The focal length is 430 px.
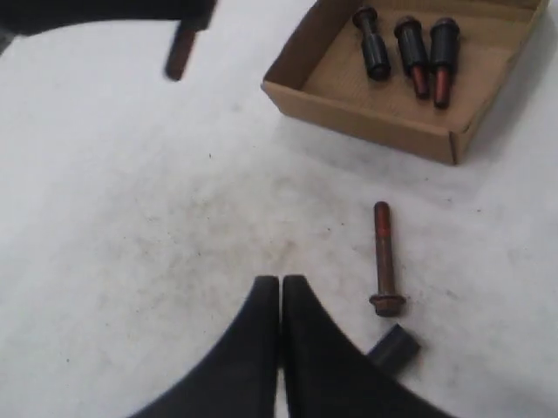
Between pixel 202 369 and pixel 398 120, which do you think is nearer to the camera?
pixel 202 369

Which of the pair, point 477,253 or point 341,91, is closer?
point 477,253

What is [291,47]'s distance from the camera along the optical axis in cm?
34.4

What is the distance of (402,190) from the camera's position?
286 mm

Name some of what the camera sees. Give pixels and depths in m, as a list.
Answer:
- loose bolt (384, 256): 0.261 m

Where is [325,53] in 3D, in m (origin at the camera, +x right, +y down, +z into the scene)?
(0.040, -0.118, 0.371)

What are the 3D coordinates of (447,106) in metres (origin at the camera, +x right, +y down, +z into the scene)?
(0.117, -0.058, 0.300)

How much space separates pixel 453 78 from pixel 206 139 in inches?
8.15

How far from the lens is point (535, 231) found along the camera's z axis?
9.60 inches

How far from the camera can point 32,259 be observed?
0.393m

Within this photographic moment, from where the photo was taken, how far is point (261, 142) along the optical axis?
0.354 metres

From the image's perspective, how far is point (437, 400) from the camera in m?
0.225

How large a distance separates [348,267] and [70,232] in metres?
0.262

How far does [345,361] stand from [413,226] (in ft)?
0.687

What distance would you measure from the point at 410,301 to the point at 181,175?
0.216 meters

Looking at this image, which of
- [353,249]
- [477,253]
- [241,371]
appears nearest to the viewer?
[241,371]

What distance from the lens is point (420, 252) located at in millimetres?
262

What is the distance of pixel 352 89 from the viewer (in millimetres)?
341
